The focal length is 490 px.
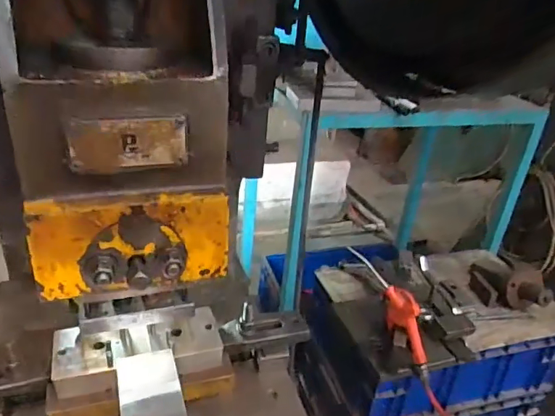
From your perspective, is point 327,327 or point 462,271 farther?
point 462,271

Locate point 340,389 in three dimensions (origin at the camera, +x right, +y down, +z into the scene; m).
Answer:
(0.134, 0.387, 1.039)

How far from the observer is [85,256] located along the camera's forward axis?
1.348ft

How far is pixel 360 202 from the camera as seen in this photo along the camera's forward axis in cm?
244.2

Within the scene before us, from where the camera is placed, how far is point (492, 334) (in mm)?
968

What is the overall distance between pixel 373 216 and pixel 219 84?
6.749ft

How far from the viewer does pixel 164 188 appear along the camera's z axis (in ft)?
1.39

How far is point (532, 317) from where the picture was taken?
1010 millimetres

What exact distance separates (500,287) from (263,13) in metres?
0.84

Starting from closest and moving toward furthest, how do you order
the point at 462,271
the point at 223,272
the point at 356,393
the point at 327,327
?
the point at 223,272
the point at 356,393
the point at 327,327
the point at 462,271

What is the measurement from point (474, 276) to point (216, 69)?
3.049ft

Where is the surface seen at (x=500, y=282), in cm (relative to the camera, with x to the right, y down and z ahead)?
(47.9, 16.0, 106.3)

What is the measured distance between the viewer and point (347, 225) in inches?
90.35

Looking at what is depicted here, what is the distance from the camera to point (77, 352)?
1.771ft

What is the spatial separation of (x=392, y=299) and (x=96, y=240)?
56.4cm

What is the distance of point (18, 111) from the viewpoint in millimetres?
351

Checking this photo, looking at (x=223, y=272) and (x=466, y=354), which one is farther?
(x=466, y=354)

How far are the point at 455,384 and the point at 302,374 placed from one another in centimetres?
39.6

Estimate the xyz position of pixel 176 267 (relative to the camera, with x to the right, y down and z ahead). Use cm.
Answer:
(-8.9, 5.2, 42.6)

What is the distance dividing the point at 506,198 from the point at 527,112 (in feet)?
0.81

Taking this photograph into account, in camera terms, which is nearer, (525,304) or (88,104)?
(88,104)

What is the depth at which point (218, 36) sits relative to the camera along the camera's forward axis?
15.32 inches

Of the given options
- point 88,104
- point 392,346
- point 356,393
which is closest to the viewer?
point 88,104
